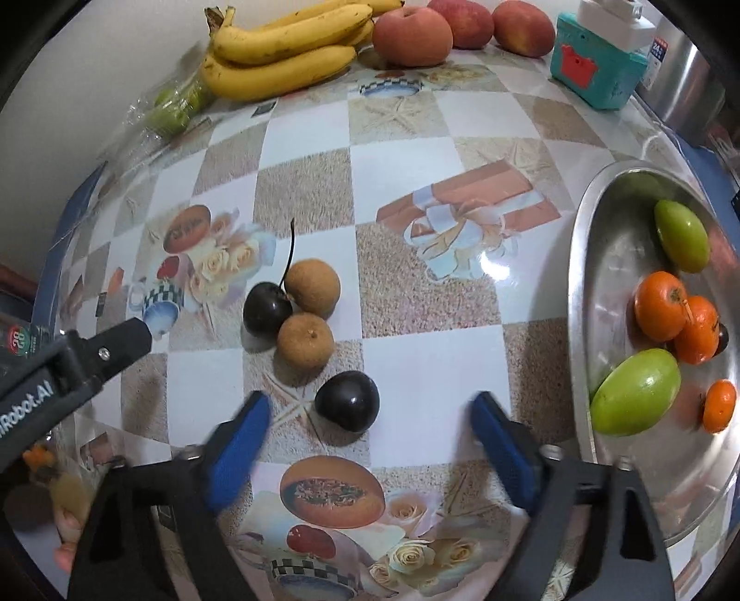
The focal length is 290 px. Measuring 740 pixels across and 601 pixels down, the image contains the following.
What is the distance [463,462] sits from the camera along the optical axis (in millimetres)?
111

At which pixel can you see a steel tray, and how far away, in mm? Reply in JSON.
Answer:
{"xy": [601, 259], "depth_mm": 115}

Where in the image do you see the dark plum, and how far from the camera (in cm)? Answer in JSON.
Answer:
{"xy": [347, 400], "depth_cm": 10.8}

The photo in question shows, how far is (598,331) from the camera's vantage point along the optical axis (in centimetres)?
11.1

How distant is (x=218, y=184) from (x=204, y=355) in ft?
0.424

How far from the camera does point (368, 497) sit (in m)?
0.114

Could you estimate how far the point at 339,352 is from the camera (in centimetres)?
13.4

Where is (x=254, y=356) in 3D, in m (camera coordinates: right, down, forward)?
(-0.061, 0.020, 0.141)

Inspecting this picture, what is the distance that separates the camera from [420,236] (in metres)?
0.139

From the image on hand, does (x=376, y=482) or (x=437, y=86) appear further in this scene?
(x=437, y=86)

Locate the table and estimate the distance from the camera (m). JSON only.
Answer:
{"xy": [430, 352], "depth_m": 0.126}

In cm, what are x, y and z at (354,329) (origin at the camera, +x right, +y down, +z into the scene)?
(-0.6, 0.5, 13.5)

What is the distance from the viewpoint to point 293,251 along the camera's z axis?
150 mm

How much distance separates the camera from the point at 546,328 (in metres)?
0.118

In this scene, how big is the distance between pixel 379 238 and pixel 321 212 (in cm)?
3.9

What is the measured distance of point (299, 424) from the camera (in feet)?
0.423

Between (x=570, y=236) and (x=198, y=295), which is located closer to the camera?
(x=570, y=236)

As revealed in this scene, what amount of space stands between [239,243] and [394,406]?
13.1 centimetres

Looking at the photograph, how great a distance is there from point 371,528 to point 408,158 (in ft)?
0.667

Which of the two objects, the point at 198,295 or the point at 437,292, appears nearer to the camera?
the point at 437,292

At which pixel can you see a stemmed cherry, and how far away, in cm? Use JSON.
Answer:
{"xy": [265, 309], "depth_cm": 12.5}
